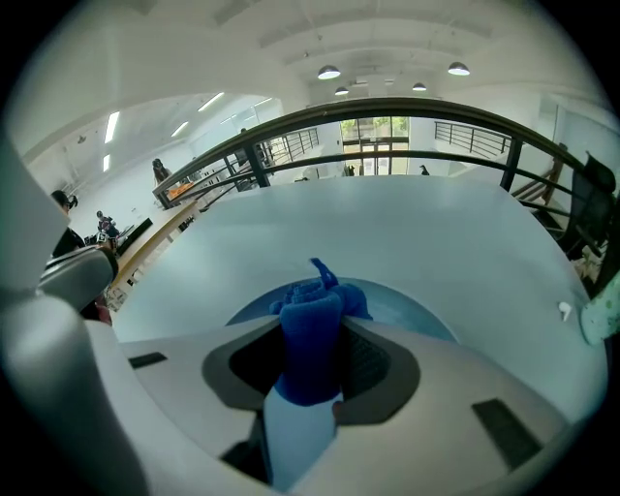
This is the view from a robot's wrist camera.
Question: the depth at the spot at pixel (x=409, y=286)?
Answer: I'd say 16.1 centimeters.

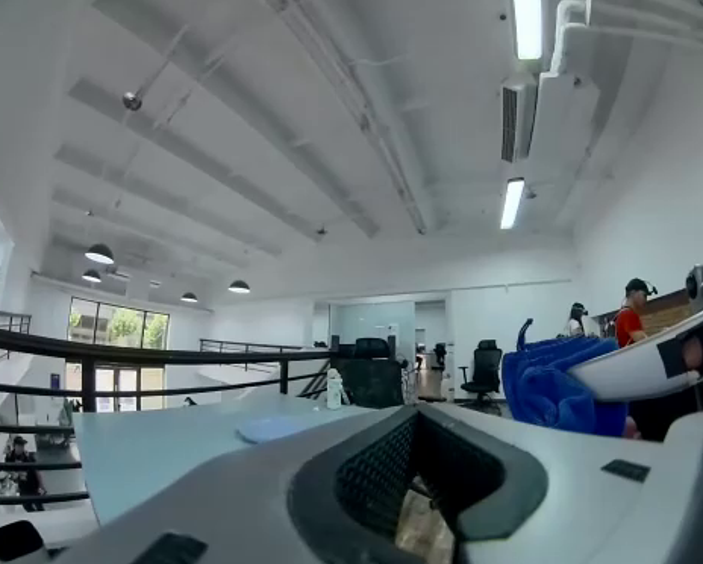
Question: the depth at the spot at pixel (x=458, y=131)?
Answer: I'd say 230.7 centimeters.

